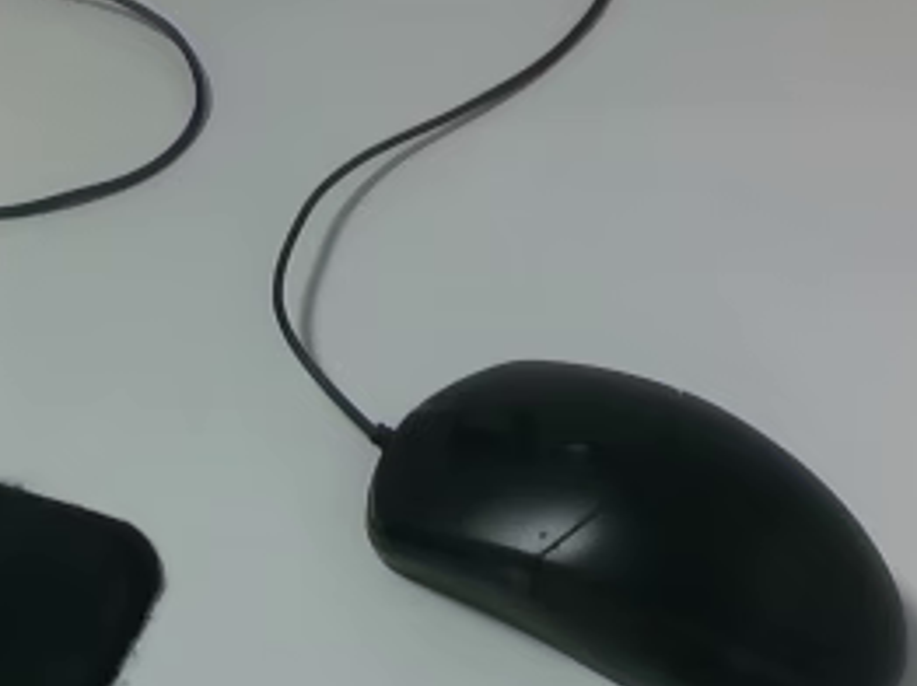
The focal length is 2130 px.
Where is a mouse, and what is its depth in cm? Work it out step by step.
Location: (638, 537)
Edges: (407, 415), (908, 665)
Apparent size = sqrt((908 - 407)^2 + (665 - 415)^2) = 560 px
Real size ≈ 11.2 cm
Distance from the camera = focal length * real size / apparent size = 2130 * 11.2 / 560 = 42.6 cm
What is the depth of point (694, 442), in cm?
42.4
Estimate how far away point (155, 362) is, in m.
0.500
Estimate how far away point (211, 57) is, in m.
0.567
